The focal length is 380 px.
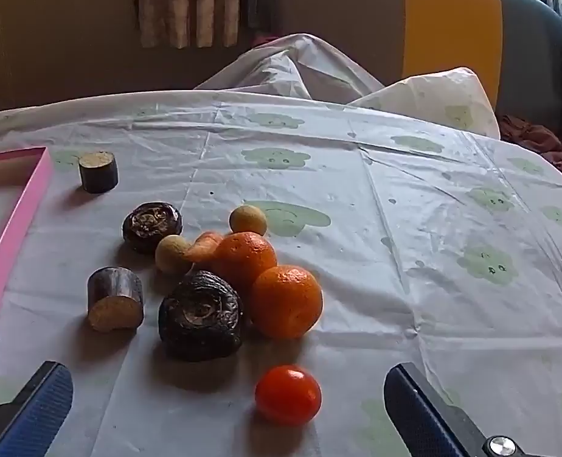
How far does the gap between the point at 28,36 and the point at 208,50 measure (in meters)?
0.73

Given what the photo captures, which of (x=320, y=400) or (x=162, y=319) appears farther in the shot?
(x=162, y=319)

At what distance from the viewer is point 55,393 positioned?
8.5 cm

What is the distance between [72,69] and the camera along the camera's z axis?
116.2 cm

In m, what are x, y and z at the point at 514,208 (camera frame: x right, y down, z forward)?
(0.263, -0.026, 0.359)

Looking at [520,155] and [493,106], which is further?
[493,106]

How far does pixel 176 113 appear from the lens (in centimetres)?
44.5

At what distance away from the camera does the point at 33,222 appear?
0.26 m

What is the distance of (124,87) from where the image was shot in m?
1.23

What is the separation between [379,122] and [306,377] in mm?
404

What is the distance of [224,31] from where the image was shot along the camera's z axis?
3.266ft

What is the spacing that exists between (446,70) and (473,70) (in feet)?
0.36

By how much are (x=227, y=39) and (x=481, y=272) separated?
998 mm

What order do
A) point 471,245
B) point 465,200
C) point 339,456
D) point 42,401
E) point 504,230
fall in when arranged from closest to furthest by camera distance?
point 42,401 < point 339,456 < point 471,245 < point 504,230 < point 465,200

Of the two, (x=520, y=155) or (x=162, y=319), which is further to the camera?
(x=520, y=155)

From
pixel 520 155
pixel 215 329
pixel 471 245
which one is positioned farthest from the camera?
pixel 520 155

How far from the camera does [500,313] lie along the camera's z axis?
9.35 inches

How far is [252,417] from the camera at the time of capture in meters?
0.16

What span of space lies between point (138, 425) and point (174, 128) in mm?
339

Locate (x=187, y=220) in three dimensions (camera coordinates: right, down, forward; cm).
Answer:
(-7.3, -0.6, 28.6)

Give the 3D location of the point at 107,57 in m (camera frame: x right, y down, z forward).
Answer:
(-0.603, -0.635, 1.151)

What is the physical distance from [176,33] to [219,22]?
13.3cm

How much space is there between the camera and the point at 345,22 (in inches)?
37.50
